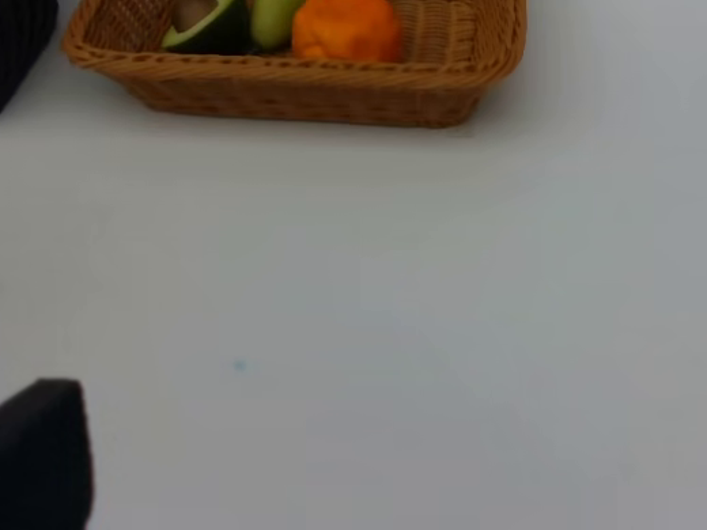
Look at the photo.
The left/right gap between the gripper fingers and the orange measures 27 mm left.
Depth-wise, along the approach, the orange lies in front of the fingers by 439 mm.
